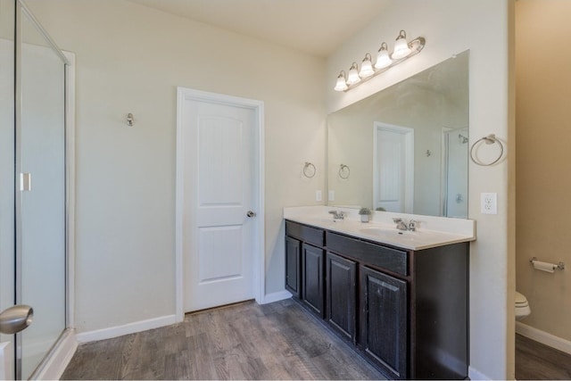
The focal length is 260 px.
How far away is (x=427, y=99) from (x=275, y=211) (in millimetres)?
1648

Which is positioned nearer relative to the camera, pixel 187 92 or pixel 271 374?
pixel 271 374

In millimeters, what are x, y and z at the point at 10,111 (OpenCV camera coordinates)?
(-1419, -405, 1323)

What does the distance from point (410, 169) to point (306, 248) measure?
110 cm

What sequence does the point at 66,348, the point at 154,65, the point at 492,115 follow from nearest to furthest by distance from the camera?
the point at 492,115, the point at 66,348, the point at 154,65

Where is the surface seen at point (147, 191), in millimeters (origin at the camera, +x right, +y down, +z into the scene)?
(-1139, 7, 2121)

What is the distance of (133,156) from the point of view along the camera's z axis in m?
2.06

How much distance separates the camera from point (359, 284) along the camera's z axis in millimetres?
1724

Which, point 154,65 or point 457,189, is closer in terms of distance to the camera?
point 457,189

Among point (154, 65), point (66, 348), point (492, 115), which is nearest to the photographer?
point (492, 115)

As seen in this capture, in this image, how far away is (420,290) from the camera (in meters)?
1.38

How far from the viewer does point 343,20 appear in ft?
7.55

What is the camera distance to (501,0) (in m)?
1.42

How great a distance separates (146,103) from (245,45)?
3.63ft

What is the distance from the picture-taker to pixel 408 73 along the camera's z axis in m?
1.99

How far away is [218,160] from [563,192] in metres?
2.71

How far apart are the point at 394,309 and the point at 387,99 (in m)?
1.68

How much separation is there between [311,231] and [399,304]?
949 mm

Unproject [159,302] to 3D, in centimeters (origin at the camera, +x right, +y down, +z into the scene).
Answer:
(-107, 95, 217)

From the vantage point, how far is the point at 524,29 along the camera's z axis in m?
1.99

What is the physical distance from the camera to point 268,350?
1.85 m

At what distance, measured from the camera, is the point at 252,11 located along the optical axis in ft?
7.13
